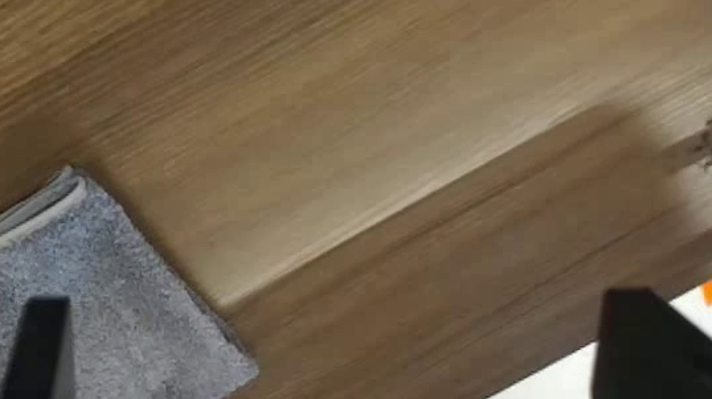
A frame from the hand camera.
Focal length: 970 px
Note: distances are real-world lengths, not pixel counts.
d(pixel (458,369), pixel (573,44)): 207 mm.
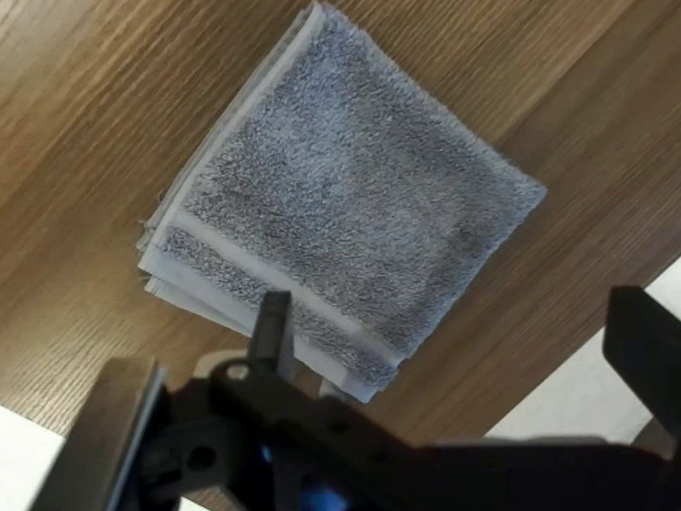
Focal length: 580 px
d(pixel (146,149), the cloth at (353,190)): 109 mm.
